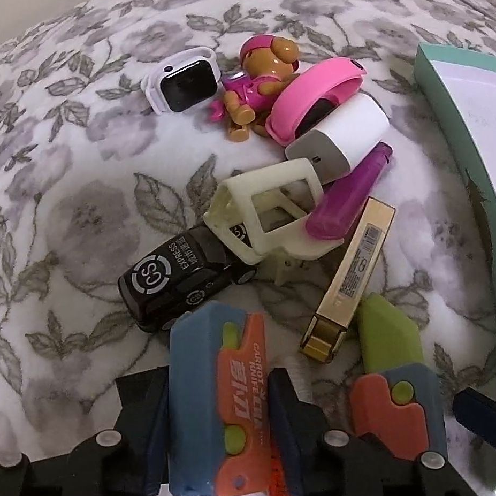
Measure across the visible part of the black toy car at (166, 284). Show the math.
Real size ≈ 5.2 cm
Endpoints: (128, 308), (227, 248)
Apparent size = √((227 − 128)² + (308 − 248)²) = 116 px
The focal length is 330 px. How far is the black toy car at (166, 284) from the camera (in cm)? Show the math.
Depth = focal length × real size ÷ apparent size = 330 × 5.2 ÷ 116 = 14.8 cm
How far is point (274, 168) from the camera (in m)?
0.13
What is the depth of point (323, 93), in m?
0.13
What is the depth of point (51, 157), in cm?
21.1
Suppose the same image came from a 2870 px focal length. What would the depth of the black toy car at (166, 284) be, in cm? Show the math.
Depth = focal length × real size ÷ apparent size = 2870 × 5.2 ÷ 116 = 128.7 cm
